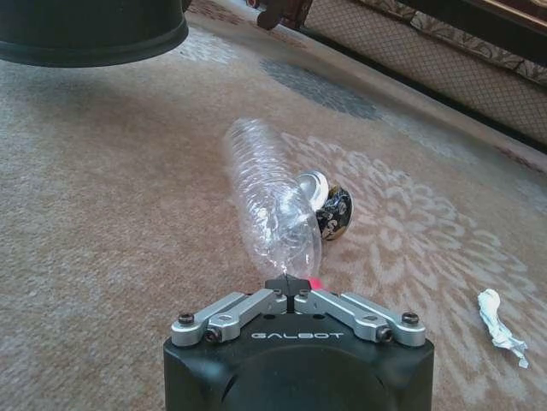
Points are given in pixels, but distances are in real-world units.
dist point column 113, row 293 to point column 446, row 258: 38 cm
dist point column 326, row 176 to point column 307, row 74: 65 cm
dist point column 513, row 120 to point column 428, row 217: 161 cm
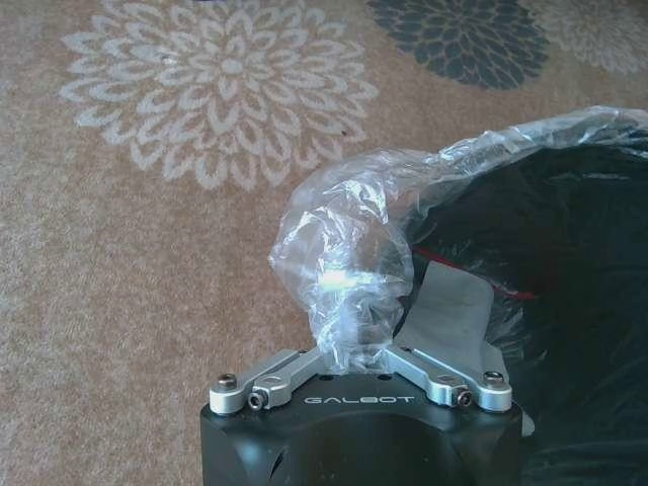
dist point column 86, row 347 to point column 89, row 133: 27 cm
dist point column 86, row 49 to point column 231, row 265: 39 cm
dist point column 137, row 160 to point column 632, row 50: 101 cm
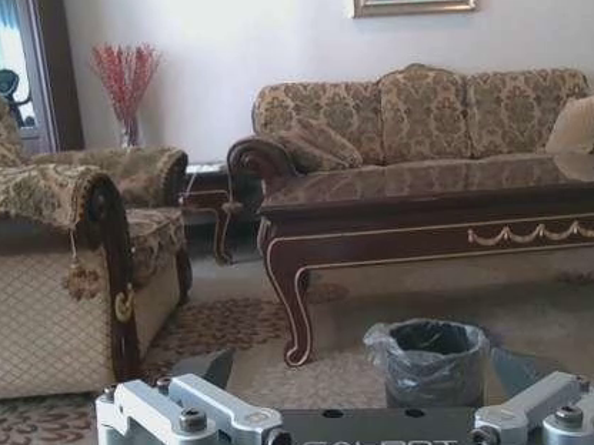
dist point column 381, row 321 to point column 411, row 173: 58 cm
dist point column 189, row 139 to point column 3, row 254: 235 cm
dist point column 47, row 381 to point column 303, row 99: 228 cm
